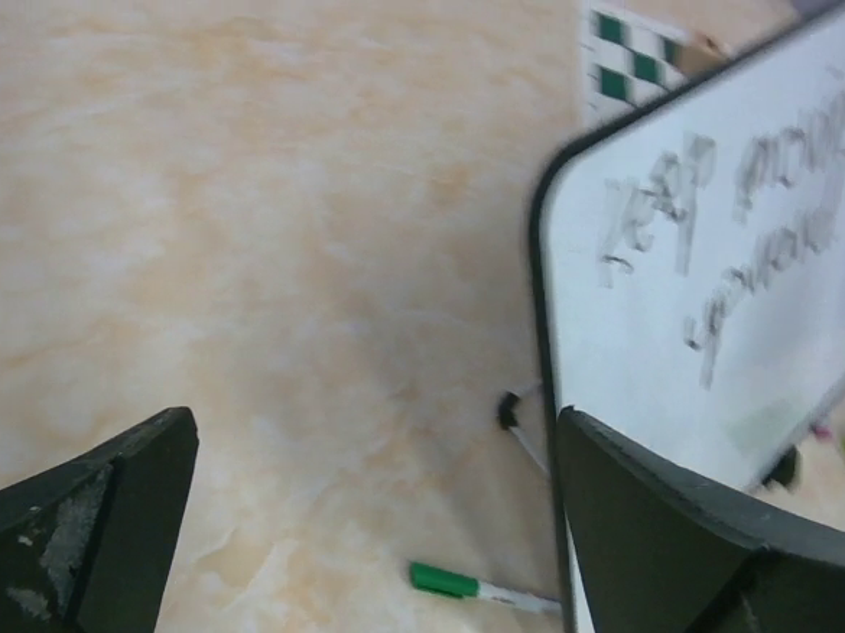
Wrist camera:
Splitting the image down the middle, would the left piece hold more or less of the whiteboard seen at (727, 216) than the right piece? less
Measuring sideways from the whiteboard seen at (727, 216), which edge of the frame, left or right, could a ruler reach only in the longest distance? left
